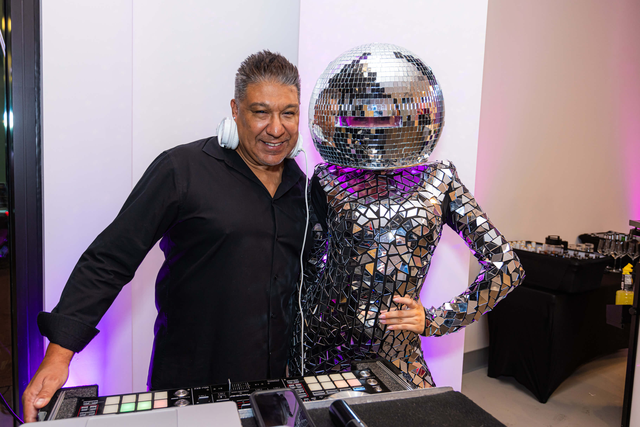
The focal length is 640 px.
Which is the more distant of the yellow juice bottle and the mirrored sleeve near <486, 256>?
the yellow juice bottle
Guess the length of the yellow juice bottle. Report lengths in cm. Write numbers in words.
sixteen centimetres
